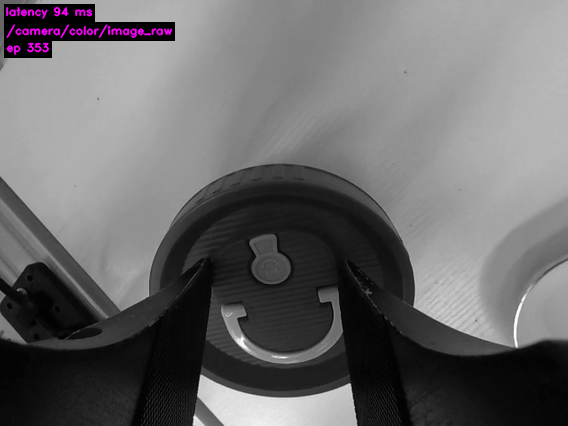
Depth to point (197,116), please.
approx. 26.8 cm
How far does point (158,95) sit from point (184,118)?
approx. 2.9 cm
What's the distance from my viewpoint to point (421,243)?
approx. 24.1 cm
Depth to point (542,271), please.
approx. 22.4 cm
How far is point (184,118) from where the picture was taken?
approx. 27.1 cm
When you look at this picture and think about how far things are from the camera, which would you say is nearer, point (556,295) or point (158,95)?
point (556,295)
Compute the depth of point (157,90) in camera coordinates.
approx. 27.4 cm
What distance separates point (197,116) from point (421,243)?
approx. 19.0 cm
